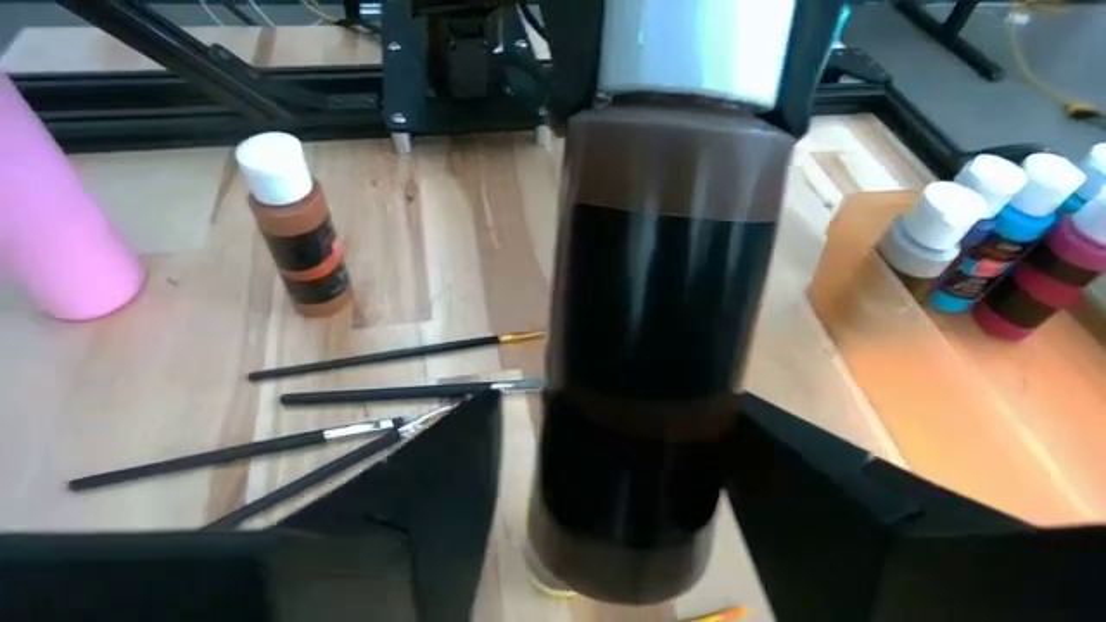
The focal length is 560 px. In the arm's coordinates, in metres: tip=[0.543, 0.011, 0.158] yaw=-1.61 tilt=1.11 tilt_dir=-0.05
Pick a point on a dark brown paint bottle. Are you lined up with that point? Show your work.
Dark brown paint bottle: pixel (666, 311)
Spot straight below the gripper: (618, 405)
Error right in the image: about 0.002 m
Error up in the image: about -0.008 m (as if seen from straight overhead; perspective puts the point's pixel above the landing spot)
Image right, in the arm's axes = (cos(yaw), sin(yaw)) = (cos(-1.61), sin(-1.61)) = (-0.039, -0.999)
Image up, in the arm's axes = (-sin(yaw), cos(yaw)) = (0.999, -0.039)
Move = error right * image right + error up * image up = 0.002 * (-0.039, -0.999) + (-0.008) * (0.999, -0.039) = (-0.008, -0.002) m
Goal = tip + move = (0.543, 0.011) + (-0.008, -0.002) = (0.535, 0.009) m
Distance to move = sqrt((-0.008)^2 + (-0.002)^2) = 0.008 m
Lined up (within 0.02 m)? 0.008 < 0.02, so yes
